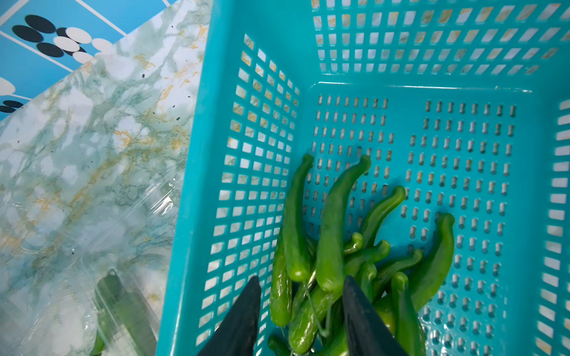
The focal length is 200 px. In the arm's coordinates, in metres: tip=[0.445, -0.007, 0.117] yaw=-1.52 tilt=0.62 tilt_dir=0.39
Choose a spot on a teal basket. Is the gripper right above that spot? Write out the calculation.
Teal basket: pixel (197, 154)
Spot straight below the gripper: (310, 259)
Error right in the picture ≈ -0.059 m
Error up in the picture ≈ 0.063 m
Picture right, in the arm's axes = (cos(yaw), sin(yaw)) = (cos(-1.52), sin(-1.52)) = (0.051, -0.999)
Picture up, in the arm's axes = (-sin(yaw), cos(yaw)) = (0.999, 0.051)
Move = error right × picture right + error up × picture up = -0.059 × (0.051, -0.999) + 0.063 × (0.999, 0.051) = (0.060, 0.062) m
Target = tip + move = (0.445, -0.007) + (0.060, 0.062) = (0.505, 0.055) m
Distance to move = √(0.060² + 0.062²) = 0.086 m
Lined up (within 0.02 m)? 0.086 ≥ 0.02, so no
